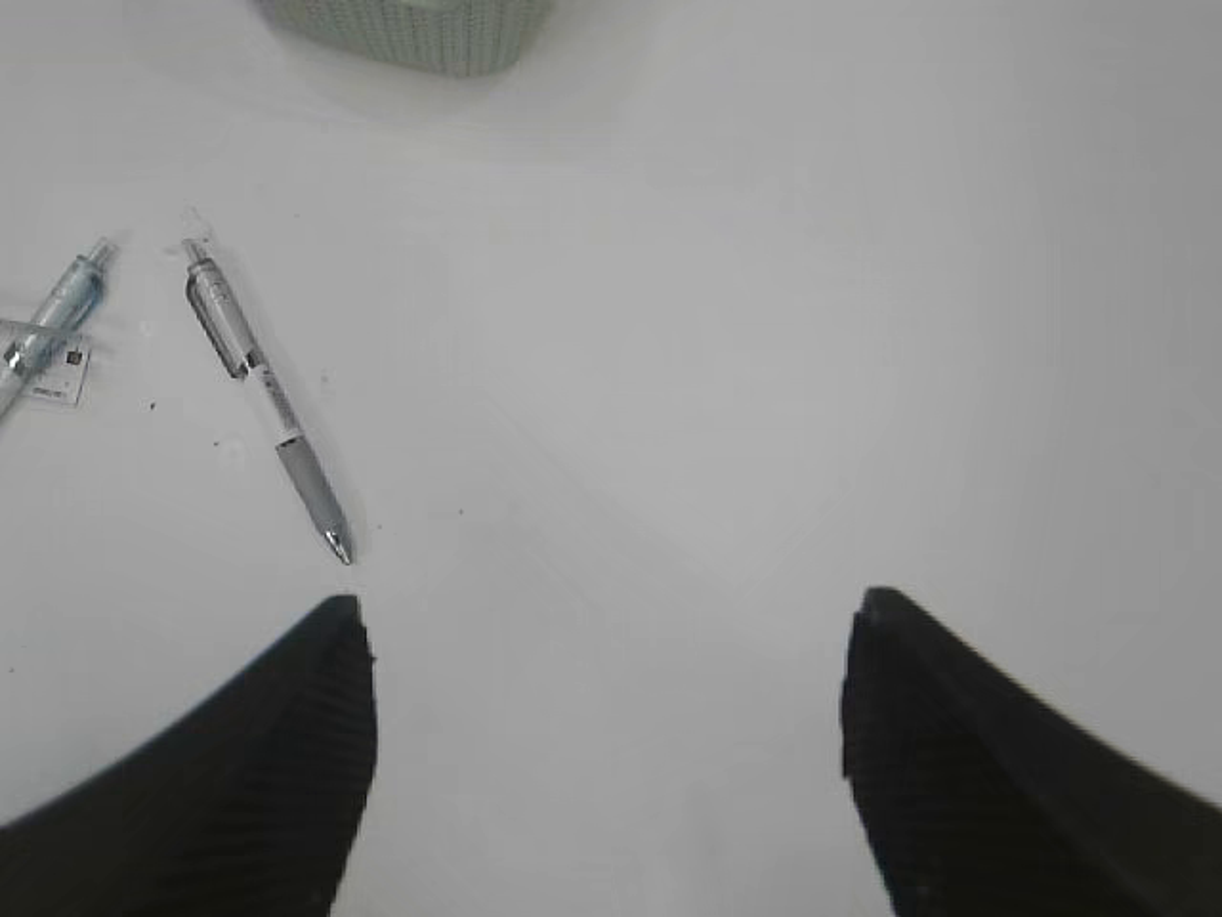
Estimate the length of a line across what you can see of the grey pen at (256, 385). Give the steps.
True size: about 15.1 cm
Opposite edges: (183, 244), (348, 562)
Size in the image = sqrt((348 - 183)^2 + (562 - 244)^2) = 358 px
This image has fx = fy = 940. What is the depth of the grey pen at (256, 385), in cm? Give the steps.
Distance from the camera = focal length * true size / size in the image = 940 * 15.1 / 358 = 39.6 cm
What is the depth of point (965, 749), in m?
0.086
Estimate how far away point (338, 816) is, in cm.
10.5
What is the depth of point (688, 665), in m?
0.401
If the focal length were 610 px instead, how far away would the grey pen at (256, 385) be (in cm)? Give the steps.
Distance from the camera = focal length * true size / size in the image = 610 * 15.1 / 358 = 25.7 cm
